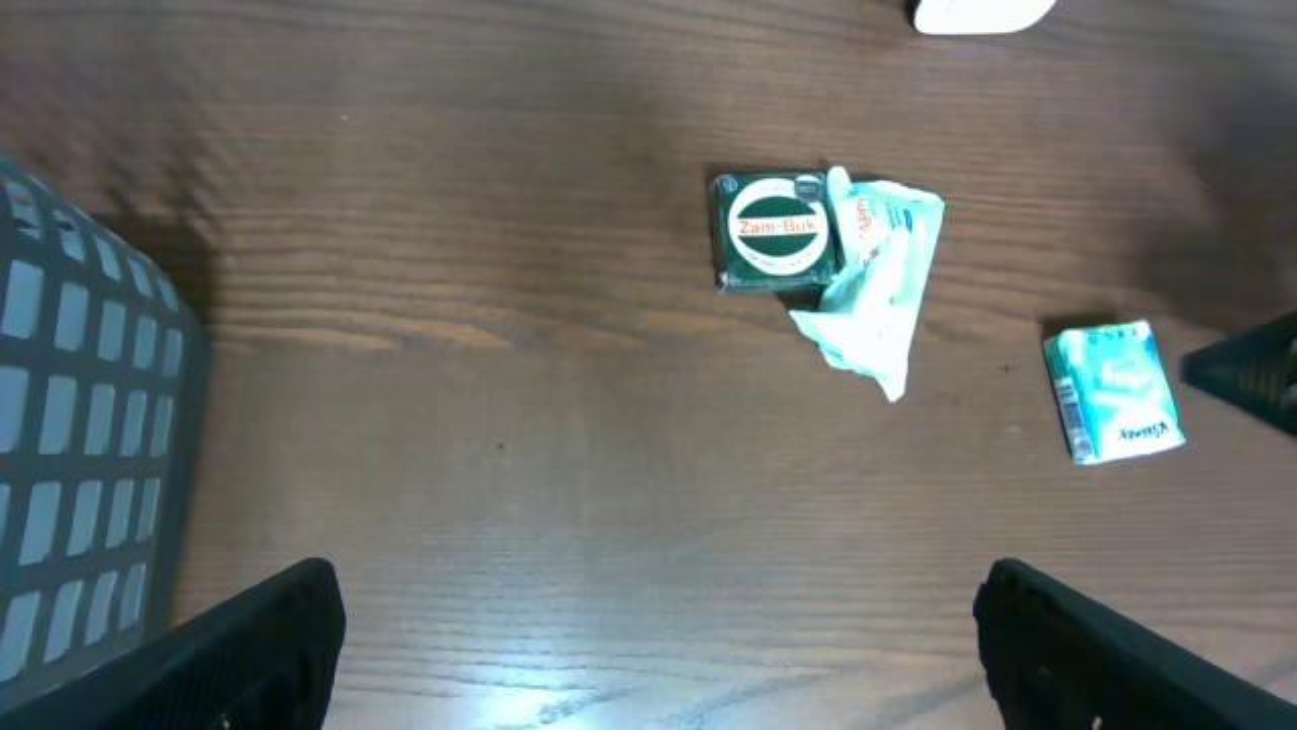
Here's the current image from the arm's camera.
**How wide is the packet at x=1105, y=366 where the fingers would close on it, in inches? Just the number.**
2.3

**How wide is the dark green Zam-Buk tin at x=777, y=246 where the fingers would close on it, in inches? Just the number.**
2.6

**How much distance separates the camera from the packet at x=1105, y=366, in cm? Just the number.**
37.1

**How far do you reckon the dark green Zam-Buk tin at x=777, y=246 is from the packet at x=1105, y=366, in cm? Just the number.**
20.0

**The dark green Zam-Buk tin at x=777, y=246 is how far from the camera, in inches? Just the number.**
14.2

